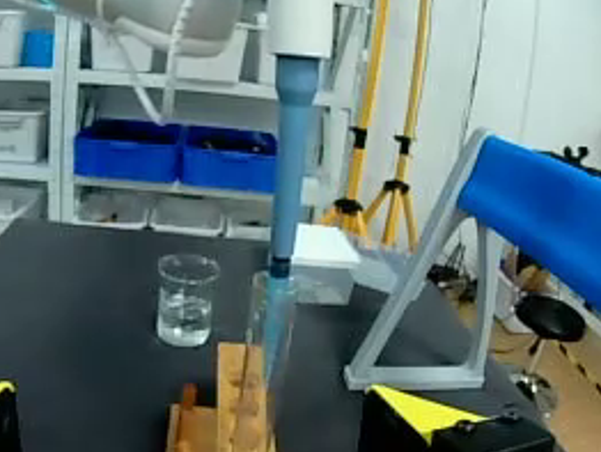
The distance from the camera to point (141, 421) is 0.37 m.
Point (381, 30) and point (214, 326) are 1.54 m apart.
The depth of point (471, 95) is 2.51 m.
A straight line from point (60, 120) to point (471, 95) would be 2.08 m long.
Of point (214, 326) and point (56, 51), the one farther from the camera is point (56, 51).
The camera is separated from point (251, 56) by 1.85 m.
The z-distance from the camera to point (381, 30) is 1.75 m.
